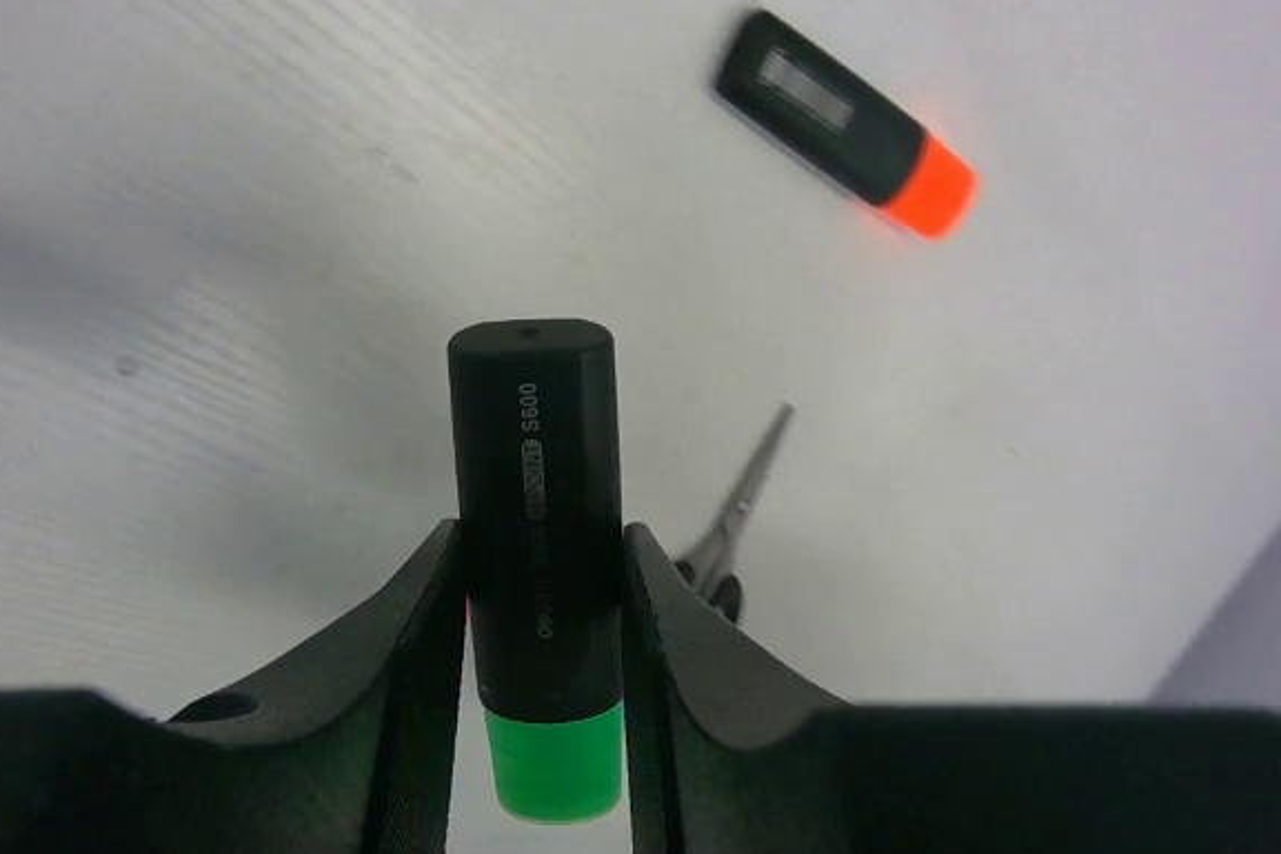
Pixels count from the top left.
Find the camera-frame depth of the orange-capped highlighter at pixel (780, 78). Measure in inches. Looking through the camera, the orange-capped highlighter at pixel (780, 78) is about 9.0 in away.
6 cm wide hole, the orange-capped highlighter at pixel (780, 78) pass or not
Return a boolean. True
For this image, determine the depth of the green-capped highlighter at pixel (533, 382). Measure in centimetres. Seen from the camera, the green-capped highlighter at pixel (533, 382) lies at a depth of 13.0 cm.
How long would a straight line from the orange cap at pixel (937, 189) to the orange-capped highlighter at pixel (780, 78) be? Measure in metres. The distance from the orange cap at pixel (937, 189) to the orange-capped highlighter at pixel (780, 78) is 0.076 m.
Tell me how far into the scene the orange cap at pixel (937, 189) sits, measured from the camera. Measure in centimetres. Looking through the camera, the orange cap at pixel (937, 189) is about 27.2 cm away.
